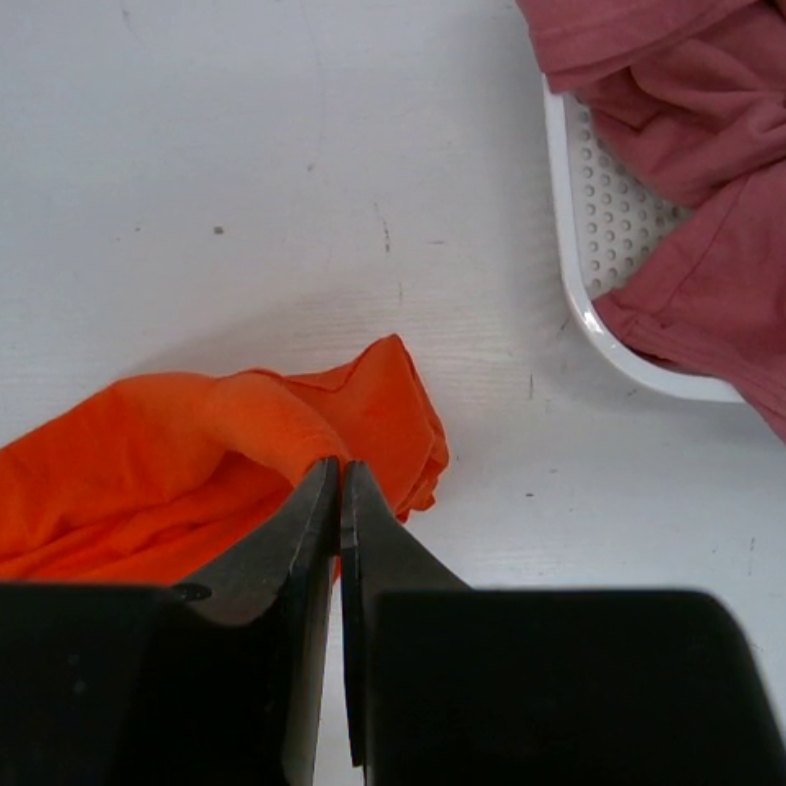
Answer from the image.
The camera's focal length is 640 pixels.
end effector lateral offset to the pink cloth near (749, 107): Right: 8 inches.
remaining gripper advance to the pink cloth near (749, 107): 10 inches.
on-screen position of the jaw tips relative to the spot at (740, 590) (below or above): Above.
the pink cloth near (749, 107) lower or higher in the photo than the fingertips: Higher.
